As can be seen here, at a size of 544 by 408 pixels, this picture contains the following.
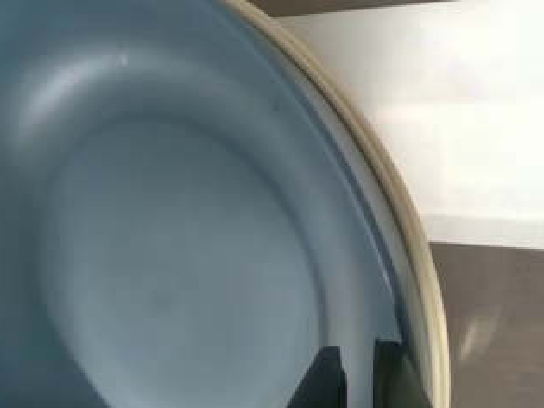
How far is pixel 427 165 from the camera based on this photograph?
166mm

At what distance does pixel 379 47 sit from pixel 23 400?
0.613 ft

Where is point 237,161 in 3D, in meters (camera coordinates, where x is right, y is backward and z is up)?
(-0.010, -0.175, 0.013)

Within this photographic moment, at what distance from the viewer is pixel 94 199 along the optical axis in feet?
0.688

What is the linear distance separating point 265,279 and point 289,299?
0.034 feet

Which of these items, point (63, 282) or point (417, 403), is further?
point (63, 282)

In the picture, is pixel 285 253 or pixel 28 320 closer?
pixel 285 253

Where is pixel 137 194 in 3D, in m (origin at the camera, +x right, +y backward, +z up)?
(-0.045, -0.200, 0.004)

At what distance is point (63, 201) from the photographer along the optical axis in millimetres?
216

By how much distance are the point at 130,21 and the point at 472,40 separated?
3.92 inches

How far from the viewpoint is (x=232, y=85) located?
6.38 inches

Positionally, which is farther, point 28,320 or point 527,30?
point 28,320

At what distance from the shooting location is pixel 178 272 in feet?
0.657

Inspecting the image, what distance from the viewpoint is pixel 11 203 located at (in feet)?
0.725

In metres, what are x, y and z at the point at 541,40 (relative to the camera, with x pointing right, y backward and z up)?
(0.075, -0.145, 0.045)

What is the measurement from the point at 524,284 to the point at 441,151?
4.7 cm

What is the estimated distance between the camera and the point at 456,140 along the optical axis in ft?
0.527

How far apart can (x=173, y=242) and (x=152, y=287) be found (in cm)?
2.0

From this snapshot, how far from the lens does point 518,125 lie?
15.2 cm

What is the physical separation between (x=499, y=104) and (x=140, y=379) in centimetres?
16.0

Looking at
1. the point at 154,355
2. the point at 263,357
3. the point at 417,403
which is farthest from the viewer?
the point at 154,355

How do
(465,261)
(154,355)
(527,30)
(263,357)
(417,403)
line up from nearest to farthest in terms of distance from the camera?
(417,403) < (527,30) < (465,261) < (263,357) < (154,355)

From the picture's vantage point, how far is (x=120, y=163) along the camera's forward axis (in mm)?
200
